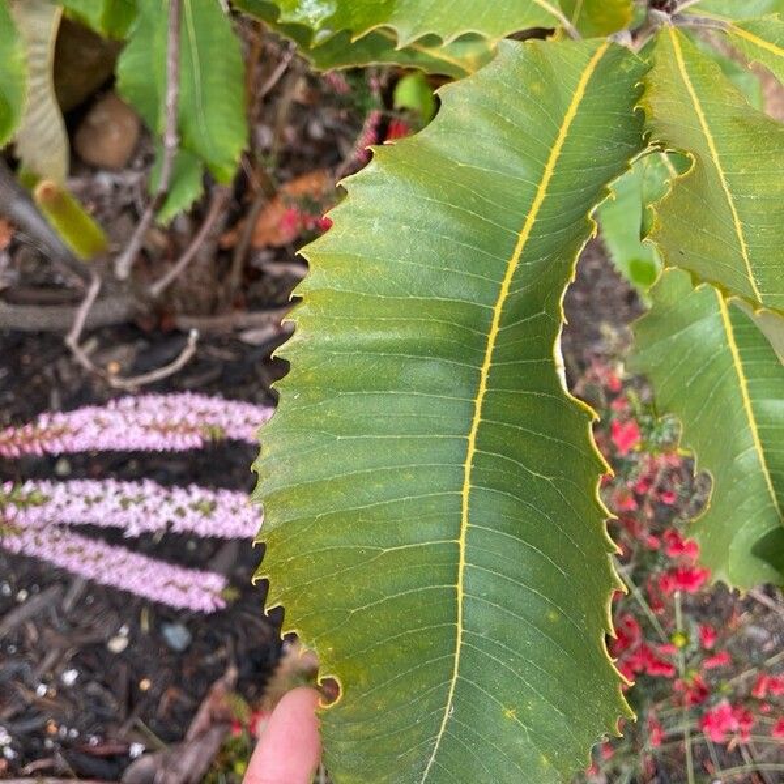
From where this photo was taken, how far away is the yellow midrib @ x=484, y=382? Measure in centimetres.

33.2 centimetres.

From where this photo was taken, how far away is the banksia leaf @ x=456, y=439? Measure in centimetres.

33.2 centimetres.

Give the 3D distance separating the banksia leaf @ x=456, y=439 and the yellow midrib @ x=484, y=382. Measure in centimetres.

1.6 centimetres.

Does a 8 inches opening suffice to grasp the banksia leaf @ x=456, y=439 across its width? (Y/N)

Y.

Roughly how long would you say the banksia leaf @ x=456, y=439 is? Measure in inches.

7.3 inches.

